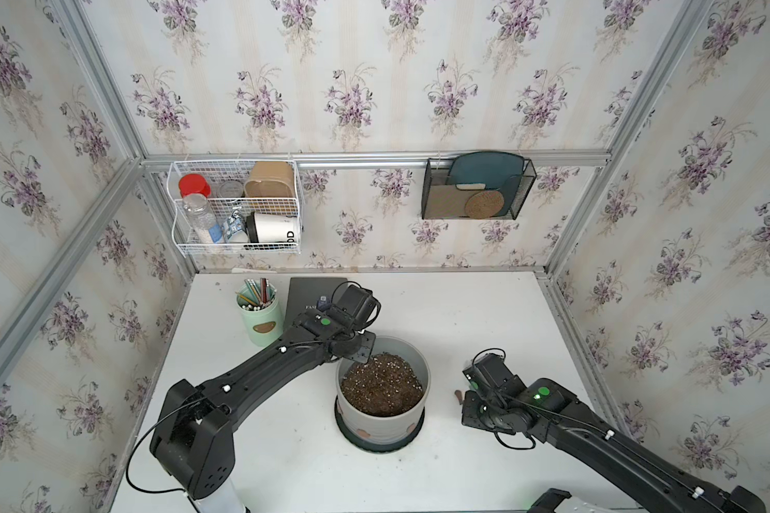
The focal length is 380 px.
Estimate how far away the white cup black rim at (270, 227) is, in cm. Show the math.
Endpoints: (245, 227), (296, 227)
Actual size ≈ 12.5 cm
Apparent size = 296 − 245 = 51 px
Depth = focal length × actual size / apparent size = 380 × 12.5 / 51 = 93.1 cm
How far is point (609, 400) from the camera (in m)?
0.997
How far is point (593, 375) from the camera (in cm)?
103.6
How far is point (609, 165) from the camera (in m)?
0.966
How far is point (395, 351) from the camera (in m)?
0.895
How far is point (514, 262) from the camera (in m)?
1.272
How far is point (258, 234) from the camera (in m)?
0.937
